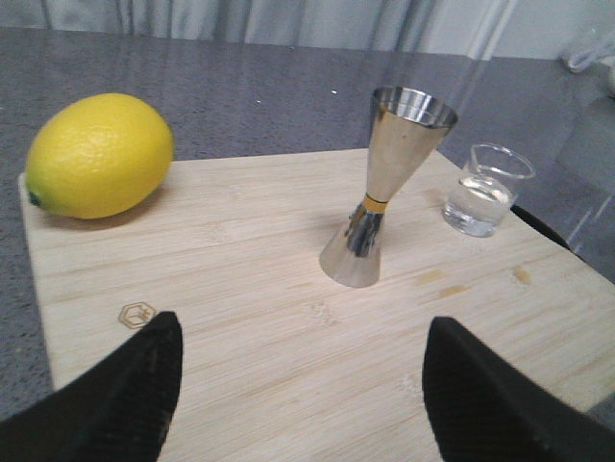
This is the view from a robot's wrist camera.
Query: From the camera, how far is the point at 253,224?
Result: 32.5 cm
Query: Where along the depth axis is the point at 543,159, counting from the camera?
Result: 61.1 cm
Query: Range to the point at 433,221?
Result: 38.5 cm
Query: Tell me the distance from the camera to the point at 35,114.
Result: 40.5 cm
